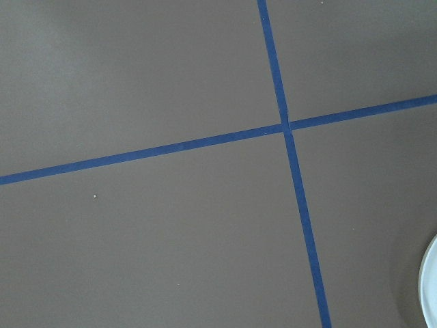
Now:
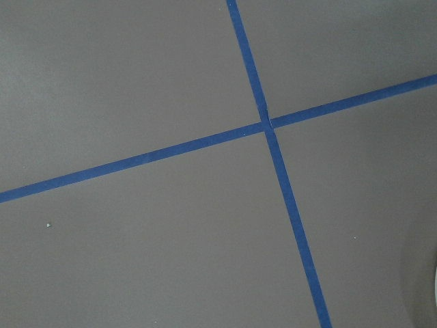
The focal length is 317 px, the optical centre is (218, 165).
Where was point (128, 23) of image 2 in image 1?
[174, 29]
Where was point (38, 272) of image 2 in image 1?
[83, 234]
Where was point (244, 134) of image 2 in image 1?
[265, 133]
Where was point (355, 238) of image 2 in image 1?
[354, 230]
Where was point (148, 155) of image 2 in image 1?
[182, 144]
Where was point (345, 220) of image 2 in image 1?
[346, 214]
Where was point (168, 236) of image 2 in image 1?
[194, 214]
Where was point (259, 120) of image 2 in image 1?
[279, 122]
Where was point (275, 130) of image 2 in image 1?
[293, 131]
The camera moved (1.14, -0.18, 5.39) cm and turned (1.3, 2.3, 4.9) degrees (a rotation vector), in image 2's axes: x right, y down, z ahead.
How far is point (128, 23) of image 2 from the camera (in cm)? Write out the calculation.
Same point in image 1: (174, 29)
Lens distortion: small
With the camera's turn undone = (174, 29) rotated by (-1.3, -2.3, -4.9) degrees = (150, 41)
Shift in x = 150 - 128 = 22 px
Pixels from centre = 150 - 218 = -68 px
Depth = (focal length * move right - pixels from centre * move ahead) / shift = (317 * 1.14 - (-68) * 5.39) / 22 = (361.38 - (-366.52)) / 22 = 727.9 / 22 = 33.1 cm
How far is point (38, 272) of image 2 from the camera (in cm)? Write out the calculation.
Same point in image 1: (83, 234)
Lens distortion: small
With the camera's turn undone = (83, 234) rotated by (-1.3, -2.3, -4.9) degrees = (74, 255)
Shift in x = 74 - 38 = 36 px
Pixels from centre = 74 - 218 = -144 px
Depth = (focal length * move right - pixels from centre * move ahead) / shift = (317 * 1.14 - (-144) * 5.39) / 36 = (361.38 - (-776.16)) / 36 = 1137.54 / 36 = 31.6 cm
